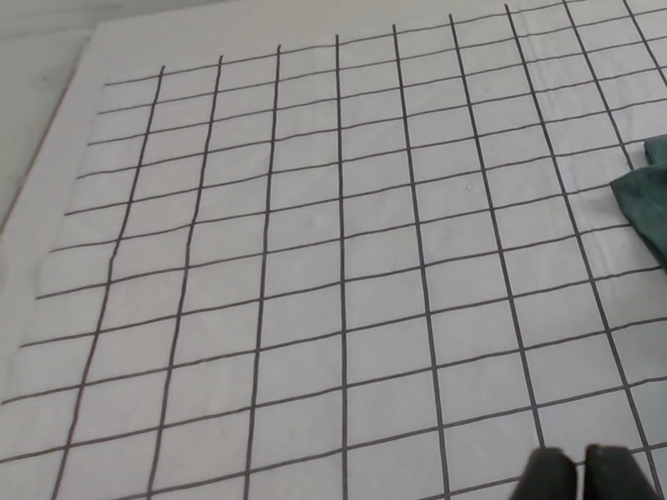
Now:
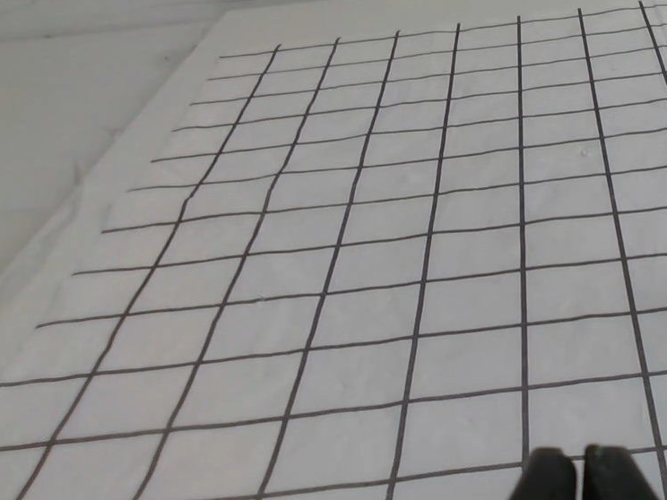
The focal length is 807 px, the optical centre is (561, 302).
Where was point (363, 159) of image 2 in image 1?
[269, 202]
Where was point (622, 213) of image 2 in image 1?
[506, 251]
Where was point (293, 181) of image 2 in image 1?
[208, 231]
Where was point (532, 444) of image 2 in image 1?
[451, 478]
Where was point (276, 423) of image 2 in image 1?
[240, 478]
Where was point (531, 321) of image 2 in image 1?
[439, 364]
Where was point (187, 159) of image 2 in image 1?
[100, 210]
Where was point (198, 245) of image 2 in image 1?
[133, 307]
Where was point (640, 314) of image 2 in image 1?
[527, 350]
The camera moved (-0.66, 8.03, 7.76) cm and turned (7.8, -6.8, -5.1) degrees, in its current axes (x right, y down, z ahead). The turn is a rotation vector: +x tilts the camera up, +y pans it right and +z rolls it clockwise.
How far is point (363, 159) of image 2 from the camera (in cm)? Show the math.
Match in image 1: (269, 202)
Lens distortion: small
With the camera's turn undone = (269, 202) rotated by (-7.8, 6.8, 5.1) degrees = (380, 294)
Disparity in y = 294 - 159 = 135 px
Pixels from centre = 294 - 302 = -8 px
Depth = (focal length * move down - pixels from centre * move ahead) / disparity = (807 * 8.03 - (-8) * 7.76) / 135 = (6480.21 - (-62.08)) / 135 = 6542.29 / 135 = 48.5 cm
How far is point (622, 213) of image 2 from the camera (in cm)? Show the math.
Match in image 1: (506, 251)
Lens distortion: small
With the camera's turn undone = (506, 251) rotated by (-7.8, 6.8, 5.1) degrees = (602, 361)
Disparity in y = 361 - 213 = 148 px
Pixels from centre = 361 - 302 = 59 px
Depth = (focal length * move down - pixels from centre * move ahead) / disparity = (807 * 8.03 - 59 * 7.76) / 148 = (6480.21 - 457.84) / 148 = 6022.37 / 148 = 40.7 cm
